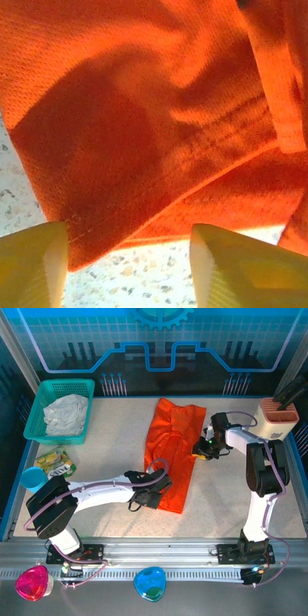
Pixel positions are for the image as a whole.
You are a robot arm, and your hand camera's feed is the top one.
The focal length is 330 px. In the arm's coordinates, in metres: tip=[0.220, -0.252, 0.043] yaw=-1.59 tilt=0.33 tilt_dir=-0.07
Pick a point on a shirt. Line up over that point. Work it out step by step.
Shirt: pixel (132, 87)
Spot straight below the gripper: (127, 211)
Gap right in the image ≈ 0.002 m
Gap up in the image ≈ 0.042 m
Image right, in the arm's axes = (cos(yaw), sin(yaw)) = (cos(-1.59), sin(-1.59)) = (-0.019, -1.000)
Image up, in the arm's axes = (-sin(yaw), cos(yaw)) = (1.000, -0.019)
Move = gap right × image right + gap up × image up = 0.002 × (-0.019, -1.000) + 0.042 × (1.000, -0.019) = (0.042, -0.003) m
New position = tip + move = (0.220, -0.252) + (0.042, -0.003) = (0.262, -0.255) m
Distance to move = √(0.042² + (-0.003)²) = 0.042 m
Lined up to begin with (within 0.02 m)? 0.042 ≥ 0.02, so no
